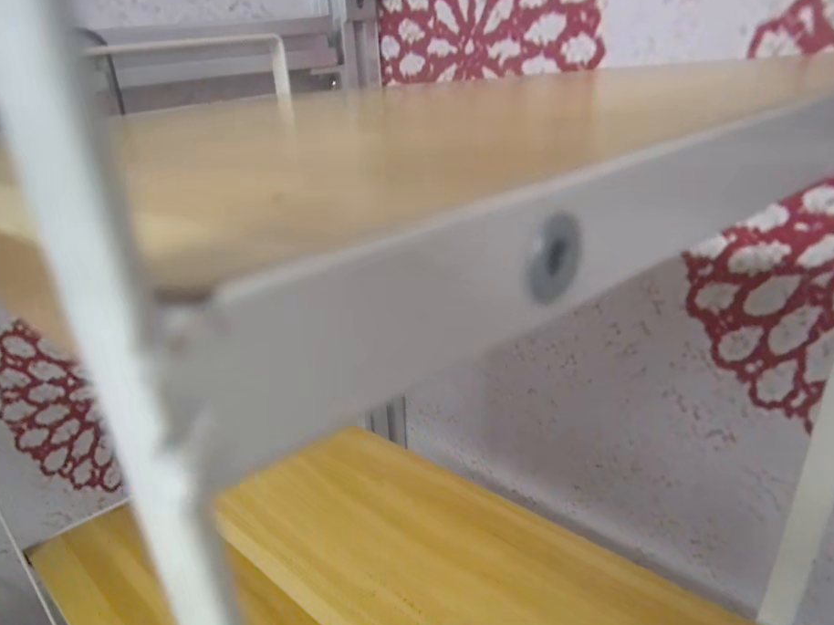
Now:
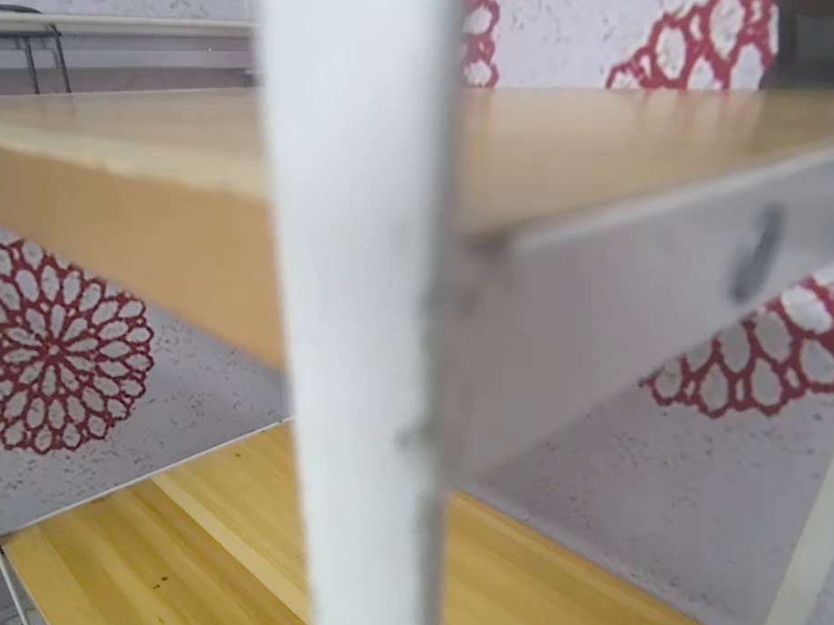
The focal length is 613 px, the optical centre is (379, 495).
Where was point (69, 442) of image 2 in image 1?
hidden
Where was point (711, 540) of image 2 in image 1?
out of view
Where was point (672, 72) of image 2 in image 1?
out of view
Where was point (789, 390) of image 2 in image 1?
out of view
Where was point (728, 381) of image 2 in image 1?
out of view
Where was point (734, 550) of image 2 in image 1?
out of view
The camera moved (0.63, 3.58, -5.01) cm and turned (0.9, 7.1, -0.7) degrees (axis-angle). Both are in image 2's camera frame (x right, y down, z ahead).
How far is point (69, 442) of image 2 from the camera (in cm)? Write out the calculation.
Same point in image 1: hidden, so can't triangulate
Estimated depth ≈ 55.3 cm
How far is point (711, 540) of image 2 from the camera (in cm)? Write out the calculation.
Same point in image 1: out of view, so can't triangulate
Estimated depth ≈ 41.1 cm
